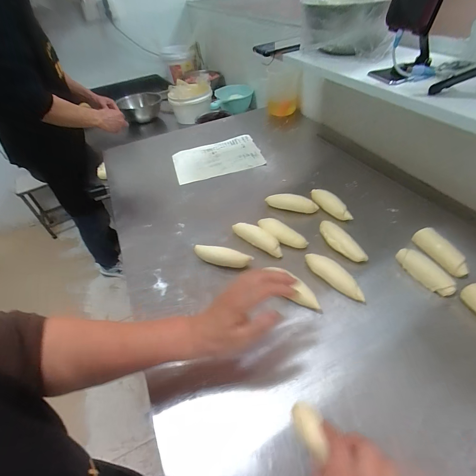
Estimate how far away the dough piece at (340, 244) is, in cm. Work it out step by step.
Edge pixels: (321, 222), (367, 261)
Actual size: about 11.5 cm
Size in the image = sqrt((367 - 321)^2 + (261 - 222)^2) = 60 px
Focal length: about 270 px
Distance = focal length * actual size / size in the image = 270 * 11.5 / 60 = 51.8 cm
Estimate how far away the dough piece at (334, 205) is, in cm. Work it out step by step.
Edge pixels: (313, 189), (351, 220)
Actual size: about 10.6 cm
Size in the image = sqrt((351 - 313)^2 + (220 - 189)^2) = 49 px
Distance = focal length * actual size / size in the image = 270 * 10.6 / 49 = 58.4 cm
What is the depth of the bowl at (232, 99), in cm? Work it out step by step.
Edge pixels: (211, 103), (251, 103)
Actual size: about 18.4 cm
Size in the image = 251 - 211 = 40 px
Distance = focal length * actual size / size in the image = 270 * 18.4 / 40 = 124.2 cm
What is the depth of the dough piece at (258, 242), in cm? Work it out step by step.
Edge pixels: (232, 225), (282, 256)
Actual size: about 11.8 cm
Size in the image = sqrt((282 - 232)^2 + (256 - 225)^2) = 59 px
Distance = focal length * actual size / size in the image = 270 * 11.8 / 59 = 54.0 cm
